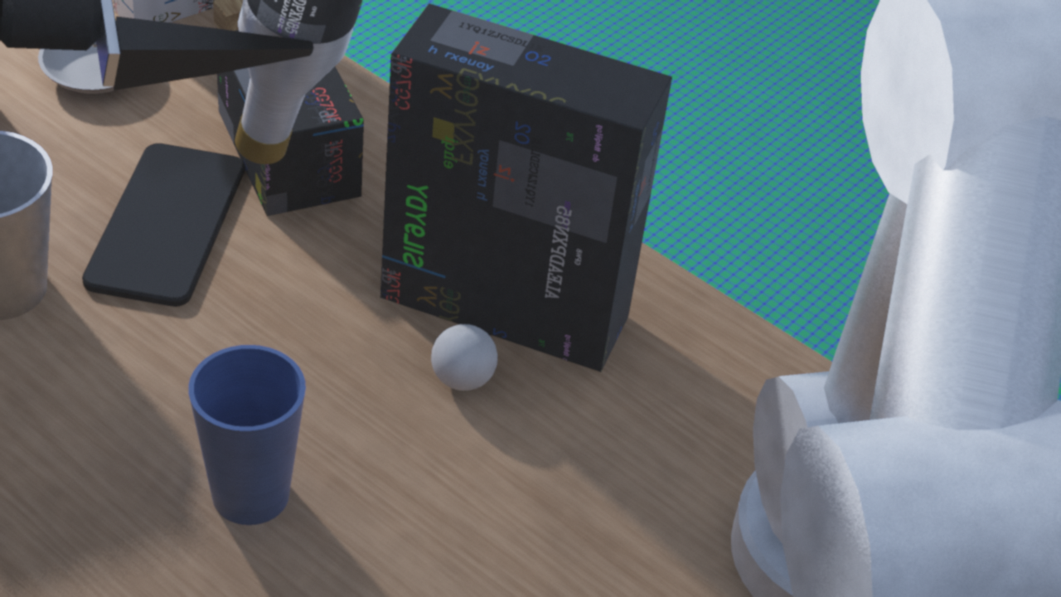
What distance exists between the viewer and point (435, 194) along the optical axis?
113.3 cm

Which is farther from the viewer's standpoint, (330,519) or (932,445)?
(330,519)

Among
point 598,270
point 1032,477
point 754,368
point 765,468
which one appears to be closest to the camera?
point 1032,477

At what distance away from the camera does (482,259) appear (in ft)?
3.792

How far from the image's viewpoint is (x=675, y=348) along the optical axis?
120.7 centimetres

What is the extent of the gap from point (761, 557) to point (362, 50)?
1.486 metres

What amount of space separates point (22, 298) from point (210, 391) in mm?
196

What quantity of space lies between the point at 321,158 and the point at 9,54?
0.965 feet

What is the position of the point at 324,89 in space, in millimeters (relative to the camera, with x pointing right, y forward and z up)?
(-145, 1255, 147)

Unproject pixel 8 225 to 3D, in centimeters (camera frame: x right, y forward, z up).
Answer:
(-32.3, 110.4, 4.5)

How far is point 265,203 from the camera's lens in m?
1.256

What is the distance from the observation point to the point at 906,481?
697mm

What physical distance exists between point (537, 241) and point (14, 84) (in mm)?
463

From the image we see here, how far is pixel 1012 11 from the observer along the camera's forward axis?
0.781 meters

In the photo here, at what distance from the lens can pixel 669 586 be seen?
1.066 metres

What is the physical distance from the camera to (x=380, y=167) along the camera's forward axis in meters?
1.312

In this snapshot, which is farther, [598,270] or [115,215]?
[115,215]
